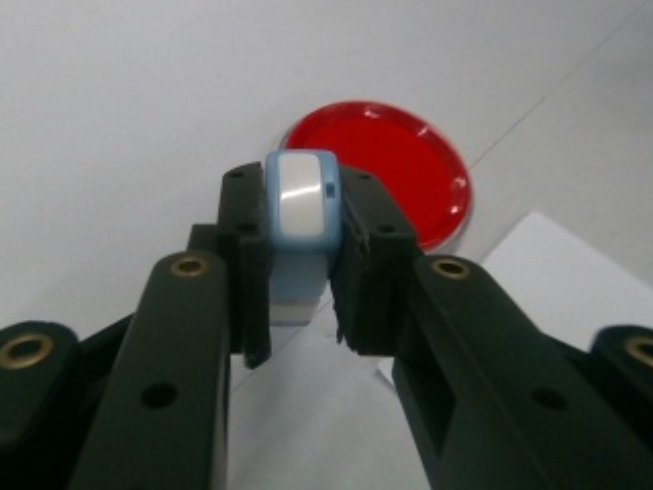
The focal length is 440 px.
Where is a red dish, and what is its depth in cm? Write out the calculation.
Position in the image: (384, 141)
Endpoints: (322, 109), (466, 216)
Size in pixels = sqrt((466 - 322)^2 + (216 - 109)^2) = 179 px
Real size: about 7.2 cm
Depth = focal length * real size / size in pixels = 440 * 7.2 / 179 = 17.7 cm
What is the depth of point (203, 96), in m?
0.20
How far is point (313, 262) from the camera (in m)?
0.10
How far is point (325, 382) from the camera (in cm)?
14.5
